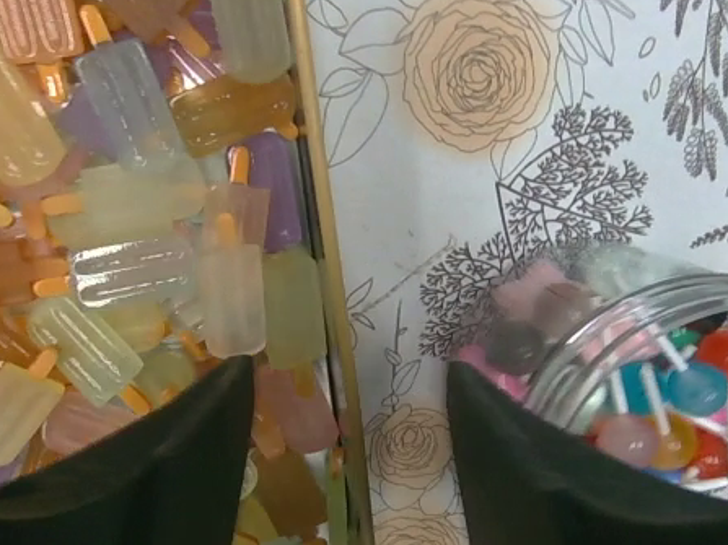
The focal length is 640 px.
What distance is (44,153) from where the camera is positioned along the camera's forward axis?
0.437 feet

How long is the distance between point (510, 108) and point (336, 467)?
10.6cm

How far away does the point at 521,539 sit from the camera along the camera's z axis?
8.8cm

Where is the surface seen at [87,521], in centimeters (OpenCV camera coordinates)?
(-2.7, 2.4, 6.0)

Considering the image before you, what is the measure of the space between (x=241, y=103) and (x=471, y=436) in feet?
0.278

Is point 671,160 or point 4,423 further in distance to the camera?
point 671,160

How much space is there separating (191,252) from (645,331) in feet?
0.329

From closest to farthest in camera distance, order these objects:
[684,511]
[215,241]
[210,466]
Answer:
1. [684,511]
2. [210,466]
3. [215,241]

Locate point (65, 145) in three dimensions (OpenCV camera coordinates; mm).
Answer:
(-63, -27, 134)

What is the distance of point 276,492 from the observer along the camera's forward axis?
0.168 metres

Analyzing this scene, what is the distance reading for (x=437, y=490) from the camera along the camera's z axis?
192 mm

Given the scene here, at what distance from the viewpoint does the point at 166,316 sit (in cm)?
14.7

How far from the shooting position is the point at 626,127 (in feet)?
0.568

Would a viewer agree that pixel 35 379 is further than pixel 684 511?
Yes

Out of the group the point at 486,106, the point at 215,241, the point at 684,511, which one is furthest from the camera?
the point at 486,106

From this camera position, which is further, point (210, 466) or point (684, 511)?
point (210, 466)

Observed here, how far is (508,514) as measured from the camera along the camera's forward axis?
0.312ft

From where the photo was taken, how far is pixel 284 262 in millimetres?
150

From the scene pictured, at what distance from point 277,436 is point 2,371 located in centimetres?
6.6

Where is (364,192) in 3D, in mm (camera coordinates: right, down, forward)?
(0, -20, 165)

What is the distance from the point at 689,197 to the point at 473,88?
7.2cm

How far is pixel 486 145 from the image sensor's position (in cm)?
16.7
